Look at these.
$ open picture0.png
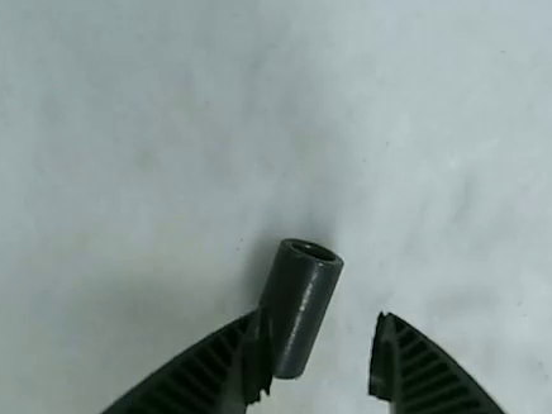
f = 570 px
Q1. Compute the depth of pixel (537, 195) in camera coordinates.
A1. 0.143 metres

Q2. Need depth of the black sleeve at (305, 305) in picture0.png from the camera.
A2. 0.144 metres

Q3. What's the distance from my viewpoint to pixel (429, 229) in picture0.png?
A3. 0.149 metres

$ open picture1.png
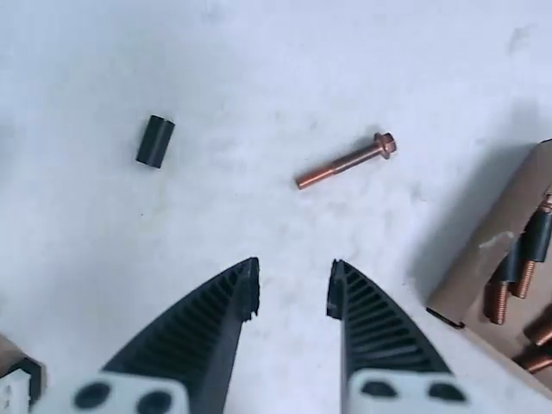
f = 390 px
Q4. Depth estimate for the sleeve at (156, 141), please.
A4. 0.263 metres

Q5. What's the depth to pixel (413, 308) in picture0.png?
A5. 0.153 metres

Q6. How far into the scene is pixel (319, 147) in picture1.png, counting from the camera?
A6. 0.275 metres

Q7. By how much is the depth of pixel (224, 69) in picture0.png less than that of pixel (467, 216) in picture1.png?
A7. 0.125 metres

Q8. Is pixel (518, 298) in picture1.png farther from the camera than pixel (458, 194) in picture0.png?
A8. yes

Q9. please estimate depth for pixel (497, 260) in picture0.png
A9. 0.147 metres

